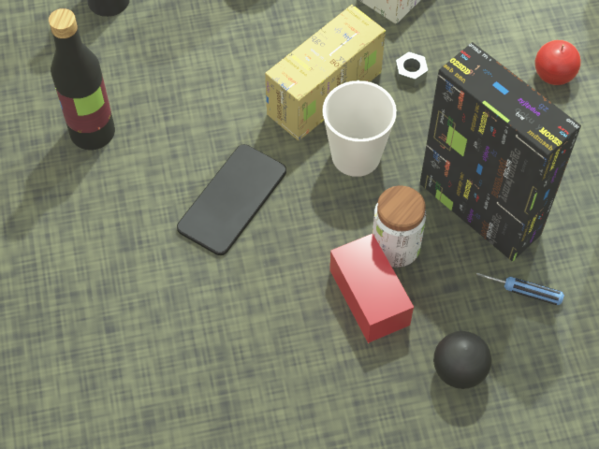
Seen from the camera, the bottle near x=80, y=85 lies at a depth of 143 cm.
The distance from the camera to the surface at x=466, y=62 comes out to 132 cm.
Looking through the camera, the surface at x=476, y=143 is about 135 cm away.
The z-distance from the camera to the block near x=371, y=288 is 140 cm.
